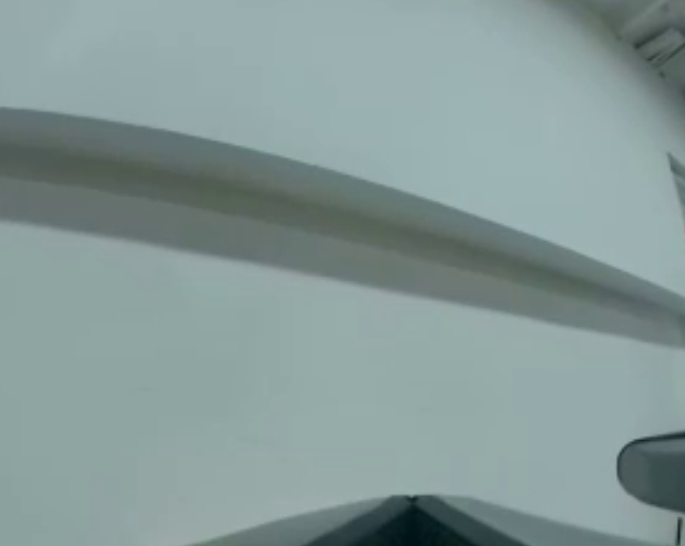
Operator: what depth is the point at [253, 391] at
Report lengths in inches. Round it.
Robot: ~26 in.
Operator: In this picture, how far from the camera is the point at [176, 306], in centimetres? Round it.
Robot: ~67 cm.
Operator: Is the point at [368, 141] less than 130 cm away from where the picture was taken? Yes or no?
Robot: Yes.
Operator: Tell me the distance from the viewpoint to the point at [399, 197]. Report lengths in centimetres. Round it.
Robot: ~72 cm.
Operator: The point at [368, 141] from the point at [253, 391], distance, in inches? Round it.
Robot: ~21 in.
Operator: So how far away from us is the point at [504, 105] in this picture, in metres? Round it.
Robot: ~0.89 m.
